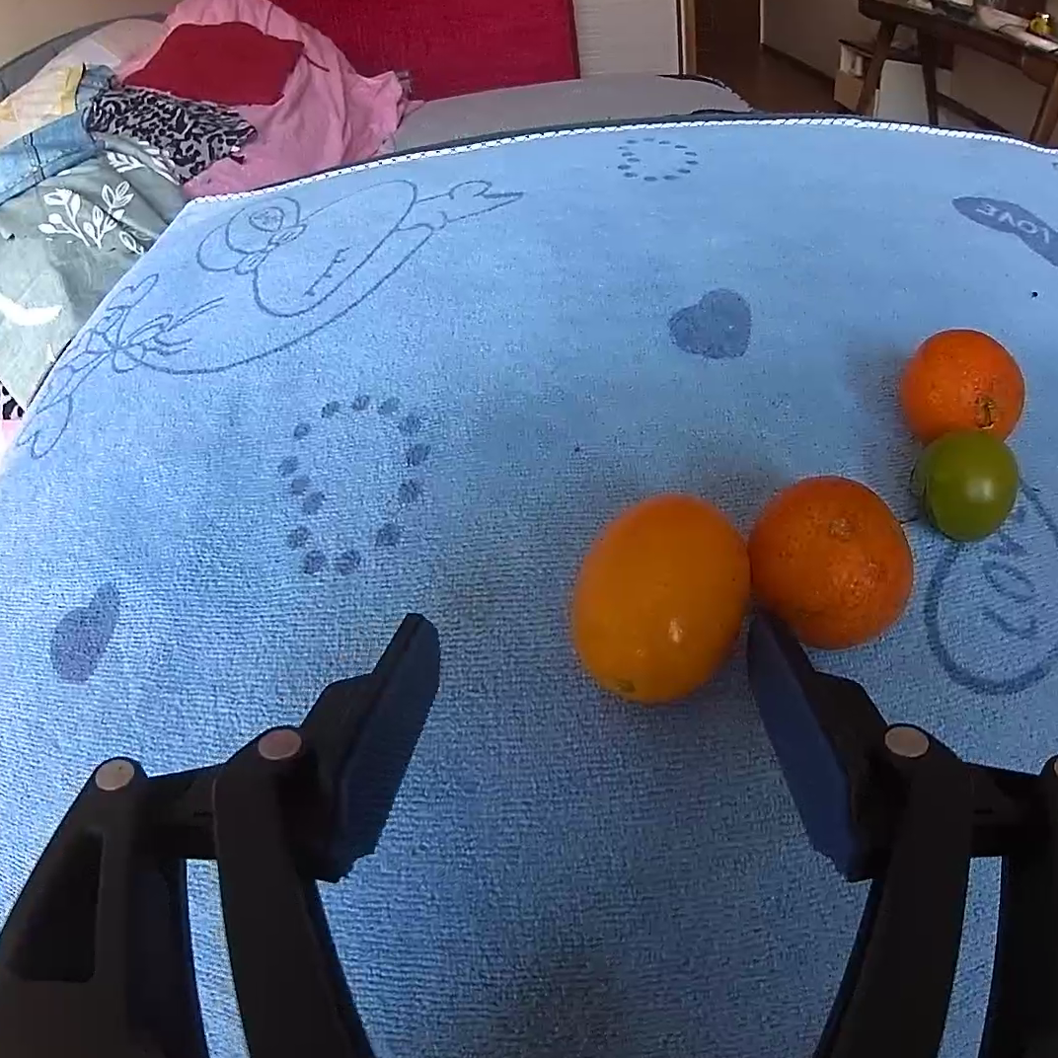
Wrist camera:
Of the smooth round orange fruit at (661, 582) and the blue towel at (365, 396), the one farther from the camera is the blue towel.
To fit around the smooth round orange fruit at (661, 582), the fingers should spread 0.034 m.
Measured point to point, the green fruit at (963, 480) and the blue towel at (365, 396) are 0.181 m apart.
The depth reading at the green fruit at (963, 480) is 0.133 m.
